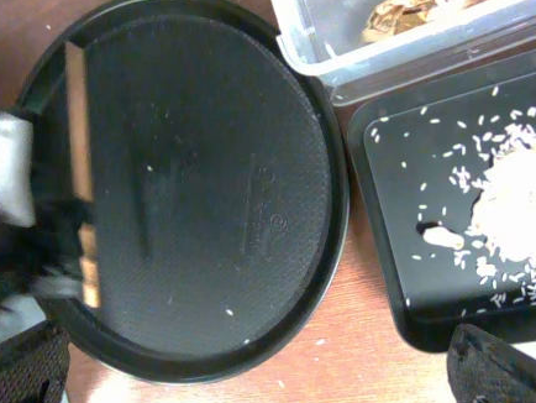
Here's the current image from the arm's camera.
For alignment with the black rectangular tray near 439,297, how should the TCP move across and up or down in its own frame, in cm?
It's 14.4 cm right and 13.3 cm down in the gripper's frame.
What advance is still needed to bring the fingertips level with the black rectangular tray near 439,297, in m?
Around 0.184 m forward.
